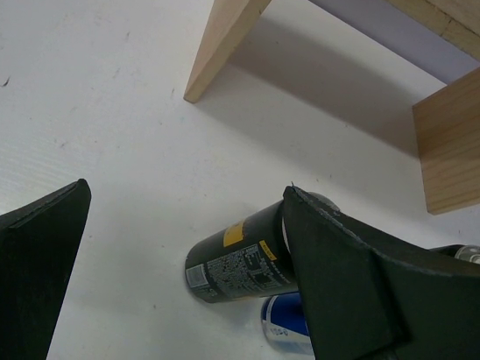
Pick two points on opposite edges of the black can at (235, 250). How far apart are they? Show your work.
Physical size ~ 4.9 cm
Edge pixels: (231, 226), (244, 297)
Size in the image = sqrt((244 - 231)**2 + (297 - 226)**2) = 72 px
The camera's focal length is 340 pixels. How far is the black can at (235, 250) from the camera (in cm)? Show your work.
Depth = focal length * physical size / size in the image = 340 * 4.9 / 72 = 23.1 cm
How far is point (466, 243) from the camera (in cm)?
48.7
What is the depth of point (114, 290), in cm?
28.1
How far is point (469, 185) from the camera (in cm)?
44.3
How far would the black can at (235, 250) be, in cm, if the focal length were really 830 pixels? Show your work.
Depth = focal length * physical size / size in the image = 830 * 4.9 / 72 = 56.5 cm
